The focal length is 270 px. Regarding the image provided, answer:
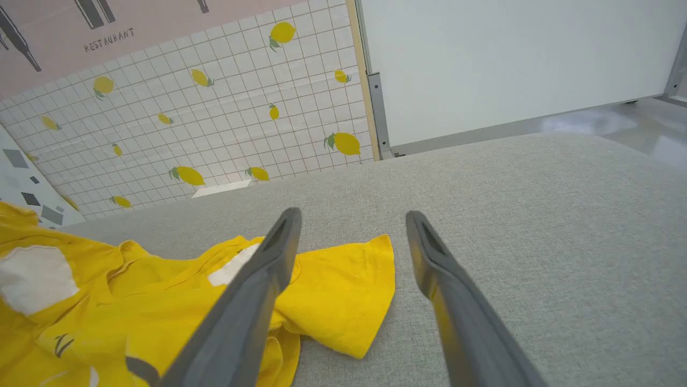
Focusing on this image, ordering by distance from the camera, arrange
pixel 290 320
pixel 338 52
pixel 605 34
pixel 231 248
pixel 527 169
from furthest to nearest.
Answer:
pixel 605 34
pixel 338 52
pixel 527 169
pixel 231 248
pixel 290 320

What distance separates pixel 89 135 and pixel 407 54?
1117 mm

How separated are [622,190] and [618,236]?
0.079 m

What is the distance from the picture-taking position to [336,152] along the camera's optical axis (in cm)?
90.1

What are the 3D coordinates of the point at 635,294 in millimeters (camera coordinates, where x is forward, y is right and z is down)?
(157, 184, 64)

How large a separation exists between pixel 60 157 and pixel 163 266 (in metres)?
1.095

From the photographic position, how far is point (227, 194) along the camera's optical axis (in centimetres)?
41.2

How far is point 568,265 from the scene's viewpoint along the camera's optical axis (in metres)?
0.182

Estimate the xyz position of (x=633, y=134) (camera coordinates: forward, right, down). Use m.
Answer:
(0.889, 1.023, -0.206)

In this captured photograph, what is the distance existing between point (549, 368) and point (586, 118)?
1.270 metres

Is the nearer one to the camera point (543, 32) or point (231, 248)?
point (231, 248)

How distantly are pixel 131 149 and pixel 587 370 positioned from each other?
1182 millimetres

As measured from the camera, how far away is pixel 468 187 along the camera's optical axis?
0.285 m

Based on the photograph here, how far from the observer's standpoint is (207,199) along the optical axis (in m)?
0.410

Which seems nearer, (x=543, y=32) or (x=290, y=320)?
(x=290, y=320)

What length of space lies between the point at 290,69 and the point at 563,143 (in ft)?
2.226

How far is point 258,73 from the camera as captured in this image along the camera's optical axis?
769mm

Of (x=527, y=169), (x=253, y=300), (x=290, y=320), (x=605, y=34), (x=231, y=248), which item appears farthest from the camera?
(x=605, y=34)

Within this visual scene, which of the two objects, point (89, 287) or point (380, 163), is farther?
point (380, 163)

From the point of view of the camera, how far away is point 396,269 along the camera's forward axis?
0.691 ft

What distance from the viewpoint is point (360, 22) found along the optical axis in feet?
2.378

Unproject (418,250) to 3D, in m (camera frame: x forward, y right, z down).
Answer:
(0.086, 0.024, 0.019)

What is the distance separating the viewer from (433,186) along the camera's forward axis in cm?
29.9
